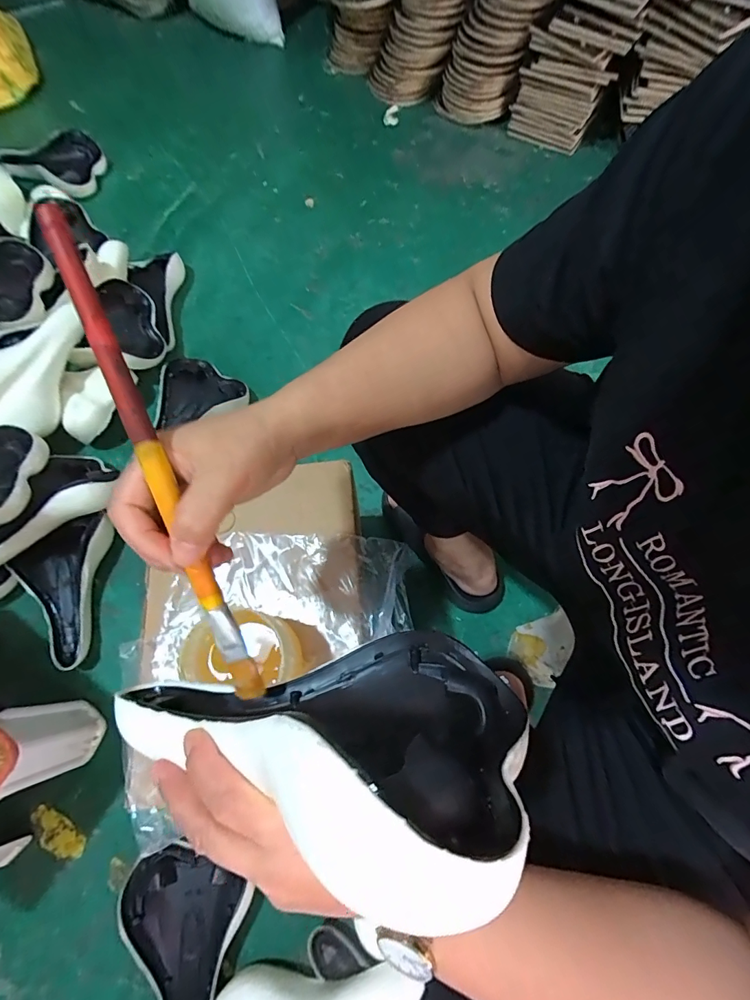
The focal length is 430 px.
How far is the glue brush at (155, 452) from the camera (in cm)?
23.6
